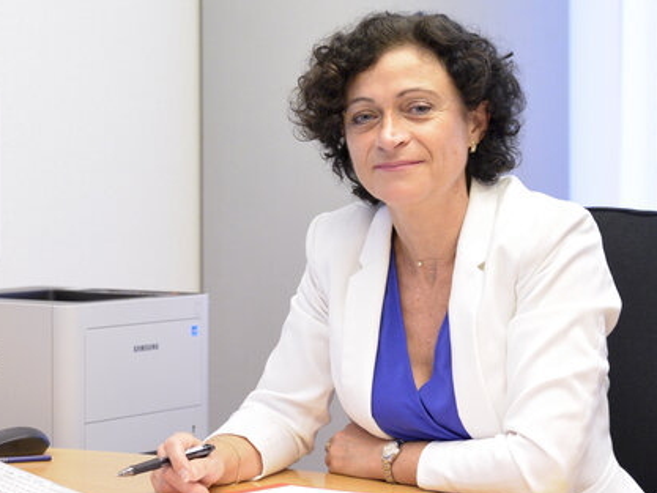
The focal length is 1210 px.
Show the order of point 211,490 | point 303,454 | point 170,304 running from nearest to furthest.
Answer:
1. point 211,490
2. point 303,454
3. point 170,304

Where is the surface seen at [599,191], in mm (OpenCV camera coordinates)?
(632, -130, 2913)

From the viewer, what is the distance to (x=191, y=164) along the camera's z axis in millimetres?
3113

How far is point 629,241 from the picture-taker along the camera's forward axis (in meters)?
1.90

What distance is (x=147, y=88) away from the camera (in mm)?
2987

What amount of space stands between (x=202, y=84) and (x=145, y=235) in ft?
1.44

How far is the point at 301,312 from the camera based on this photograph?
1941mm

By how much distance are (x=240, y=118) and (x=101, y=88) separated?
14.7 inches

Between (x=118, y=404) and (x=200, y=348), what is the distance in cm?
26

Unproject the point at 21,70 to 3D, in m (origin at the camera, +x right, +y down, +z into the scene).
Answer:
(-0.70, -0.40, 2.69)

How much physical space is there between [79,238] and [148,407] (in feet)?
2.09

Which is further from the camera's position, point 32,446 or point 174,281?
point 174,281

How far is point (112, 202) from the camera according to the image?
2903 millimetres

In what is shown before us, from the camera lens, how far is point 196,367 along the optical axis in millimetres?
2458

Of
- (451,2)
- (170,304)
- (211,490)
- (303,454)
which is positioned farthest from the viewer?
(451,2)

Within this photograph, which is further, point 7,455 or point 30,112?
point 30,112

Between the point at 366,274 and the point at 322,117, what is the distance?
1.00 ft

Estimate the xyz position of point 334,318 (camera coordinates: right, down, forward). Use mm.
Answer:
(9, 113, 1898)

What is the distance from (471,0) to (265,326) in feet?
3.04

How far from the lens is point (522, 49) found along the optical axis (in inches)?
114

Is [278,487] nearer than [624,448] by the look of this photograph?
Yes

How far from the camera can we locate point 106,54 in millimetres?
2877

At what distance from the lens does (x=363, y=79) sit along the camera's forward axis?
6.26ft
